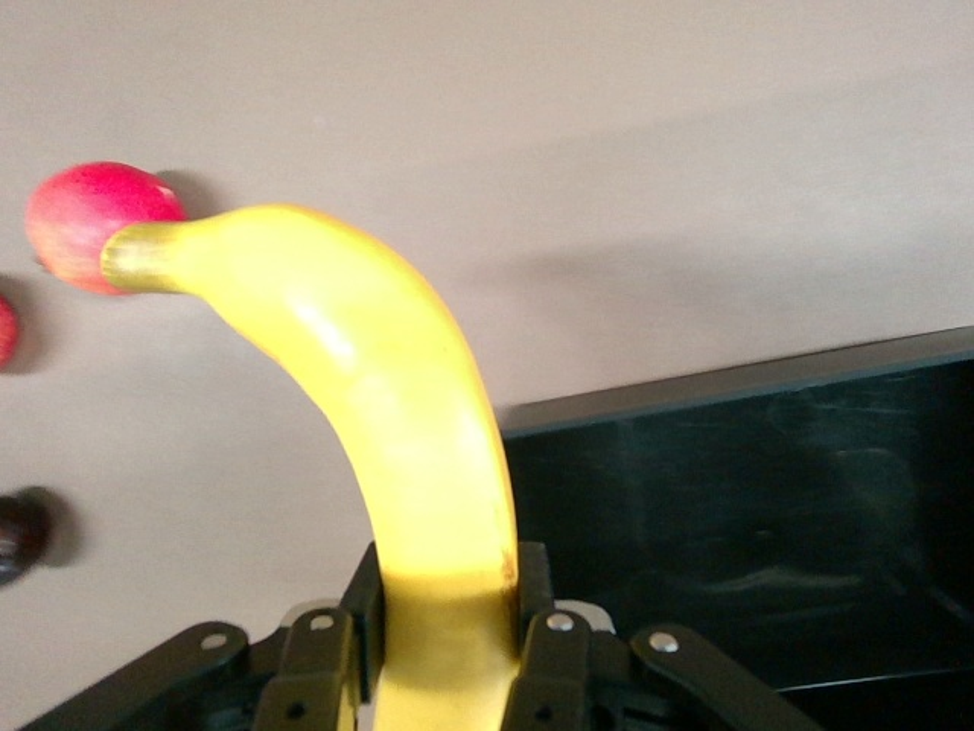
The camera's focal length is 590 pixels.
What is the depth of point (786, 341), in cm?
36.1
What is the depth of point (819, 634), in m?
0.38
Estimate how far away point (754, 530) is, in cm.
37.7
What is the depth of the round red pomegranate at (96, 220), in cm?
32.8
